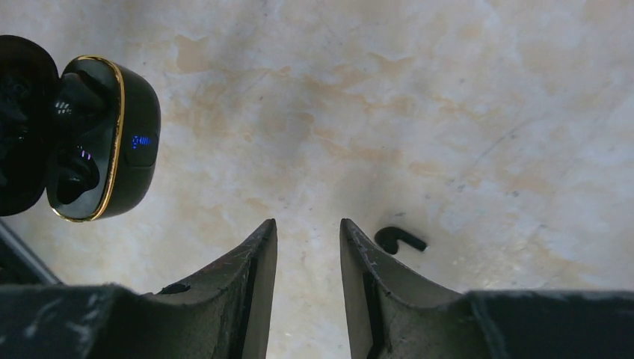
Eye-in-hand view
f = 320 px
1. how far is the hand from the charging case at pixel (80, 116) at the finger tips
0.095 m
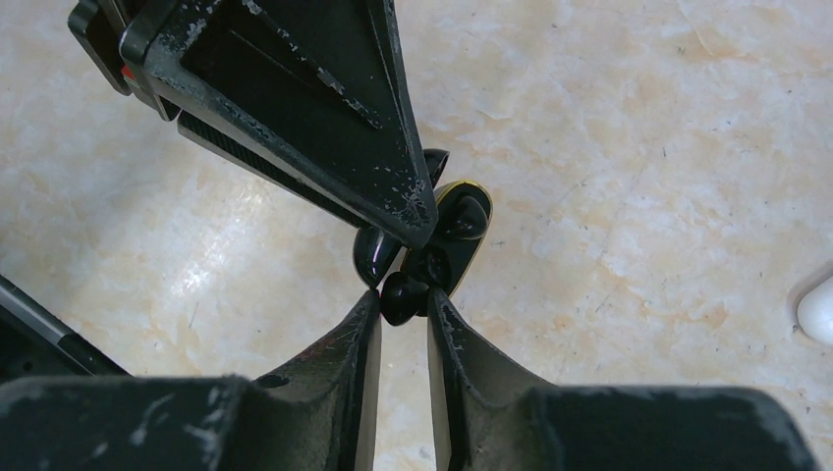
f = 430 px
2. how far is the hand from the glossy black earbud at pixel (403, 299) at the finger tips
0.010 m
